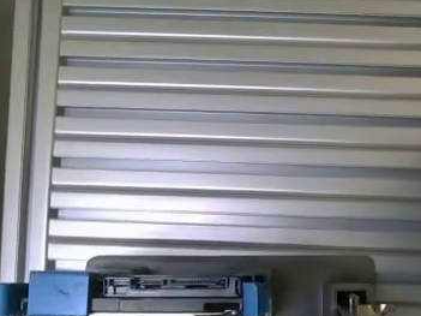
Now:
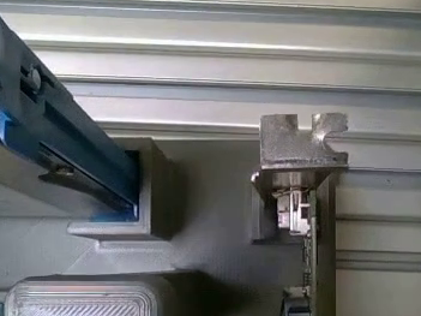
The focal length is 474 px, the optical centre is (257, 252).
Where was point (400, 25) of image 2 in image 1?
[415, 178]
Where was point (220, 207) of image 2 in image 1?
[301, 298]
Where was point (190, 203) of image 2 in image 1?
[283, 295]
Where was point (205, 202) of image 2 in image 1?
[292, 295]
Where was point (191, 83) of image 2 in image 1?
[281, 216]
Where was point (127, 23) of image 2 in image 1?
[240, 177]
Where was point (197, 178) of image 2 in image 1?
[287, 279]
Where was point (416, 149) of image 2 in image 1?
out of view
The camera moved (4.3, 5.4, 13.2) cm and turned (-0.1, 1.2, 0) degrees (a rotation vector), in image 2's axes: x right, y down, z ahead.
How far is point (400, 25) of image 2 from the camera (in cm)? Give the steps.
In image 1: (415, 178)
Lens distortion: small
Without the rotation = (415, 178) rotated by (0.1, -1.2, 0) degrees = (404, 178)
Shift in y = 178 - 25 = 153 px
Pixels from centre = 178 - 252 = -74 px
Depth = (focal length * move down - pixels from centre * move ahead) / shift = (474 * 5.4 - (-74) * 13.2) / 153 = (2559.6 - (-976.8)) / 153 = 3536.4 / 153 = 23.1 cm
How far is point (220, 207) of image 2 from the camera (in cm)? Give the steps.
In image 1: (301, 298)
Lens distortion: small
Without the rotation = (301, 298) rotated by (0.1, -1.2, 0) degrees = (291, 297)
Shift in y = 297 - 207 = 90 px
Pixels from centre = 297 - 252 = 45 px
Depth = (focal length * move down - pixels from centre * move ahead) / shift = (474 * 5.4 - 45 * 13.2) / 90 = (2559.6 - 594) / 90 = 1965.6 / 90 = 21.8 cm
